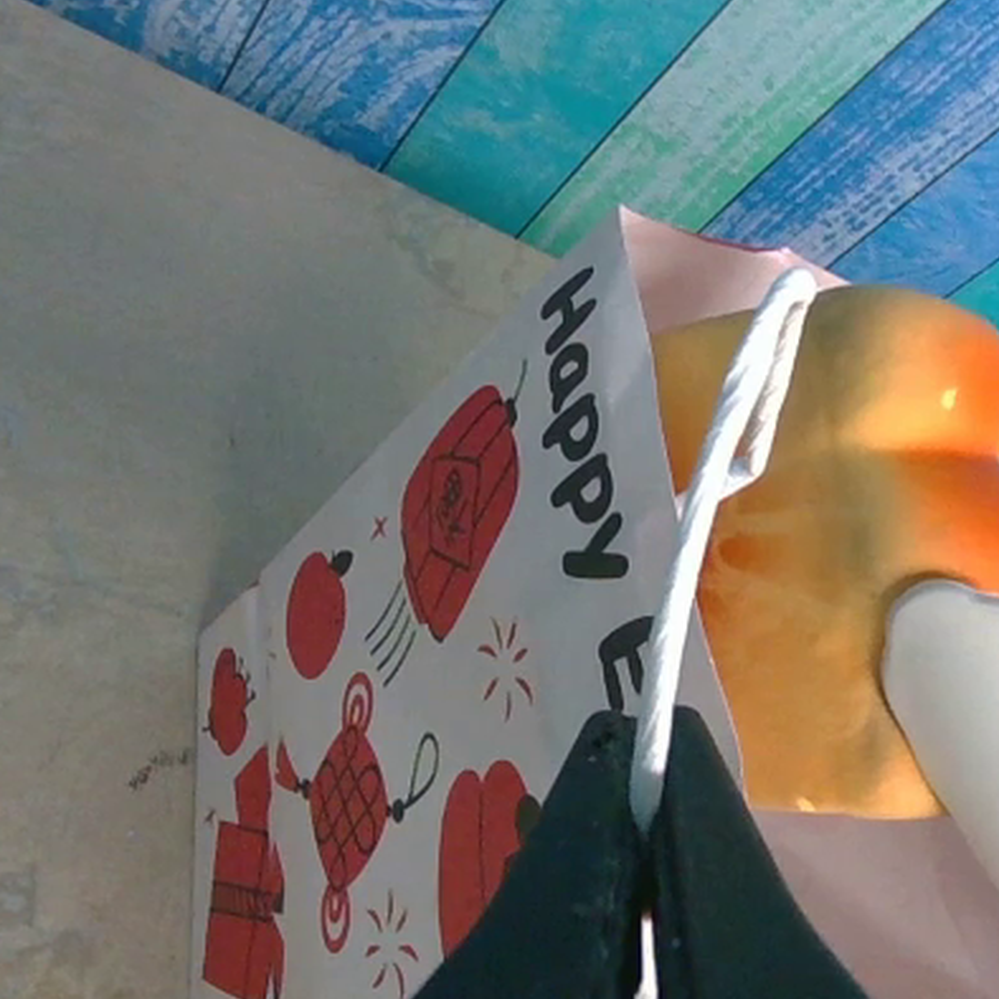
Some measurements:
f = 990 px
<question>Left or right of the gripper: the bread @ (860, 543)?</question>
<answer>right</answer>
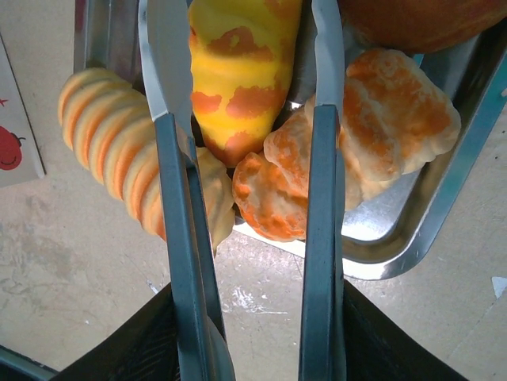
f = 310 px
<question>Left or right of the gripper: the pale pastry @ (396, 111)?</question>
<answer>right</answer>
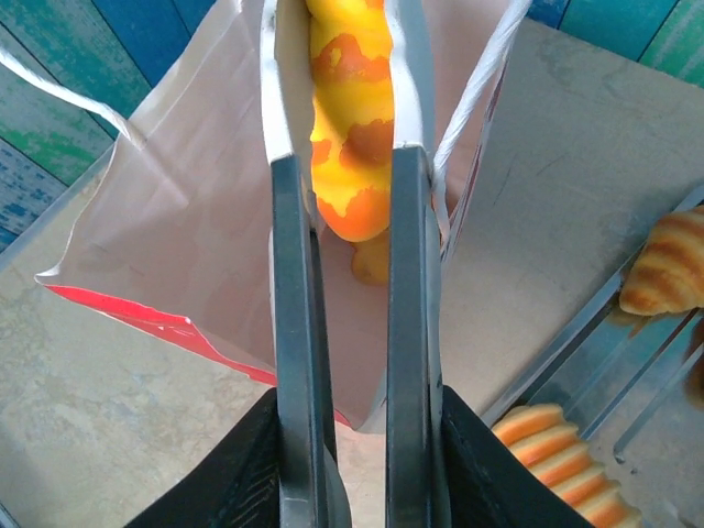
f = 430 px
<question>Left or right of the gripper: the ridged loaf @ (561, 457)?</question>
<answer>right</answer>
